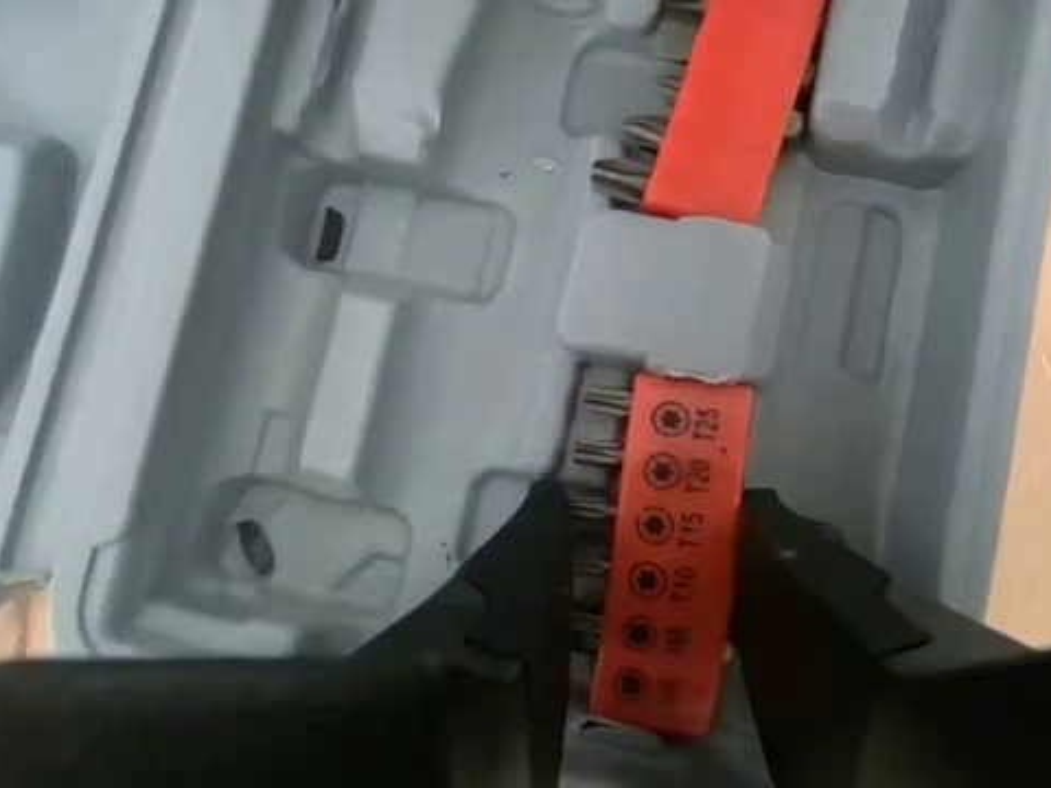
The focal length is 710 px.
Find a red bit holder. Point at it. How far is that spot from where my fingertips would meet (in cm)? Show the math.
Where the fingertips would meet: at (658, 524), depth ~ 11.0 cm
Red bit holder: at (754, 44), depth ~ 11.1 cm
Forward = object depth - fingertip depth = 11.1 - 11.0 = 0.1 cm
Right of the fingertips ~ 1.5 cm
Down from the fingertips ~ -7.5 cm
Distance = sqrt(forward**2 + right**2 + down**2) = sqrt(0.1**2 + 1.5**2 + (-7.5)**2) = 7.6 cm
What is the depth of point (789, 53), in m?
0.111
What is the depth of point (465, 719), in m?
0.041
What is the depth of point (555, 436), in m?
0.112
